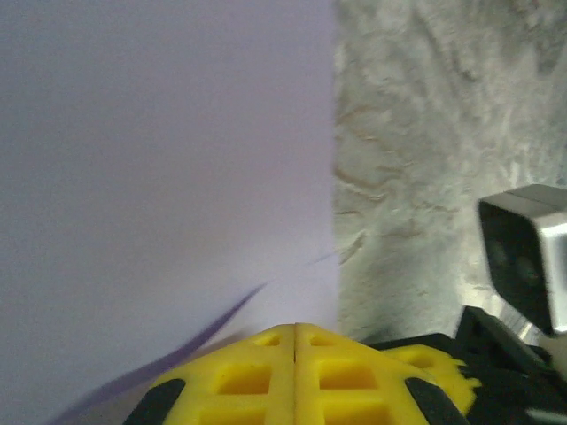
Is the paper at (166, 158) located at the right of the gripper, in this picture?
No
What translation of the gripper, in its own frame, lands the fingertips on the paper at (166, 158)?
Left: 2.9 cm, then up: 4.9 cm, then forward: 0.7 cm
